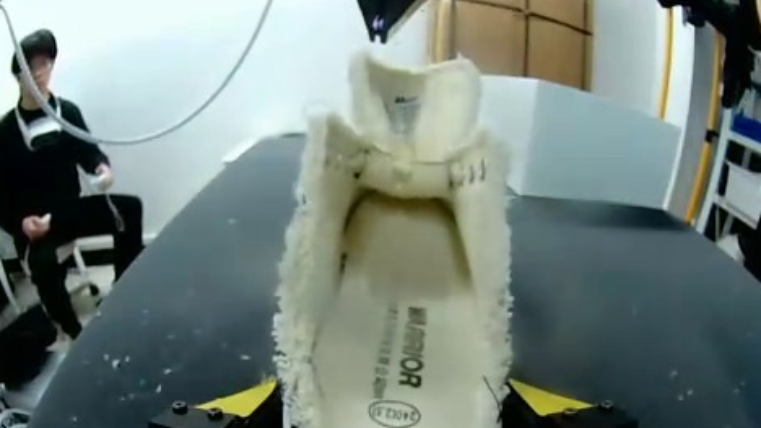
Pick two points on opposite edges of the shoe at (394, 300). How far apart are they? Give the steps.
Physical size: about 7.4 cm
Edges: (278, 300), (509, 300)
Size in pixels = 509 - 278 = 231 px
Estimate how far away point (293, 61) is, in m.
1.28
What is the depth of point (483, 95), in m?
0.46
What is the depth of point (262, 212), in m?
0.30
